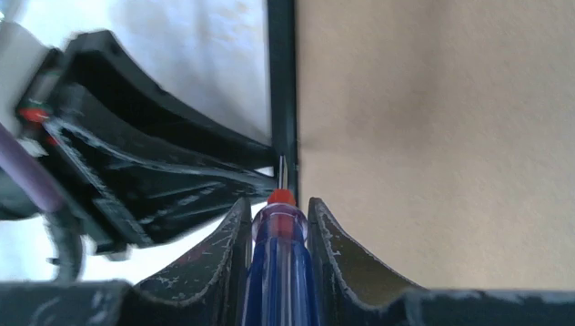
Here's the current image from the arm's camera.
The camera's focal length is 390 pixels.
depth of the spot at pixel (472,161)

~18.7 cm.

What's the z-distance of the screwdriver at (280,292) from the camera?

~10.9 cm.

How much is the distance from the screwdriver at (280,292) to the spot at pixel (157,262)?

~25.1 cm.

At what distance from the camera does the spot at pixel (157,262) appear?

~33.2 cm.

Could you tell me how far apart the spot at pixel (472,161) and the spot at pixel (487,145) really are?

~1.0 cm.

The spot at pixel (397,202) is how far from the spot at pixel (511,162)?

~5.9 cm.

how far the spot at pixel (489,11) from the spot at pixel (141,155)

~16.5 cm.

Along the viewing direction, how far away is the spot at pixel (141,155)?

~17.5 cm.

